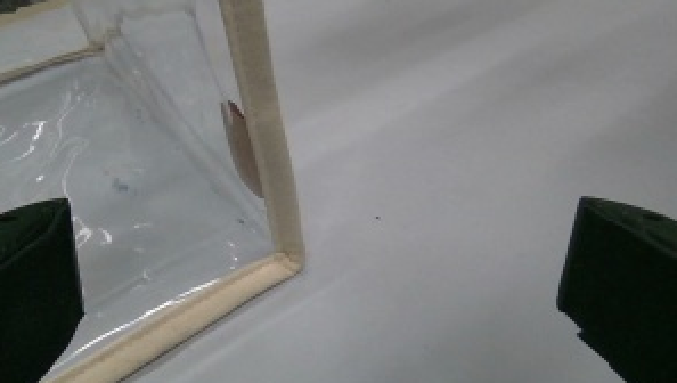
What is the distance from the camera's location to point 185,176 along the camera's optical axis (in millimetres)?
215

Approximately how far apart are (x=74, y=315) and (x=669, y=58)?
0.307 m

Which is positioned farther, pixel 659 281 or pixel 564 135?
pixel 564 135

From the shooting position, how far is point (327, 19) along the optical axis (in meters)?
0.336

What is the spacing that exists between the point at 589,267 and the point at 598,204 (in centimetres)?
1.1

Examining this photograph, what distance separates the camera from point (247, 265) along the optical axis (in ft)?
0.576

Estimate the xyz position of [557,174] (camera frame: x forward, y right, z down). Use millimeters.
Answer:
(209, 87, -7)

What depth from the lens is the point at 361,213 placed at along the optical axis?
19.5 cm

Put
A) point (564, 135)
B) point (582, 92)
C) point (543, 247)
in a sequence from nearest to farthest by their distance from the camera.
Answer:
1. point (543, 247)
2. point (564, 135)
3. point (582, 92)

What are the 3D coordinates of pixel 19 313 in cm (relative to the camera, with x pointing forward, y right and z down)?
(6.7, -4.7, 1.8)

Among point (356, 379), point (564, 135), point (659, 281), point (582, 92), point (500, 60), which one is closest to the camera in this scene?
point (659, 281)

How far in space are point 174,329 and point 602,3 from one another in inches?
12.88

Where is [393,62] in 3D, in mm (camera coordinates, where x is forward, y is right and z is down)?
(286, 30, -72)

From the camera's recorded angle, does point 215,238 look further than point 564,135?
No

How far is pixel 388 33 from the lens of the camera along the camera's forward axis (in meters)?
0.315

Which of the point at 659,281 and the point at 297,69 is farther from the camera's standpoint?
the point at 297,69

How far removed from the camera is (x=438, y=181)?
208 mm

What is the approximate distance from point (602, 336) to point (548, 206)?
4.64 inches

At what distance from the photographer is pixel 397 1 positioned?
1.160 ft

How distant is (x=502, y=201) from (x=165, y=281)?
0.130 m

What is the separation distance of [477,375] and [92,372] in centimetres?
11.5

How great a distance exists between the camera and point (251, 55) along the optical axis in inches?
5.03

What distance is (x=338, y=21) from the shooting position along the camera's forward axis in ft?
1.091
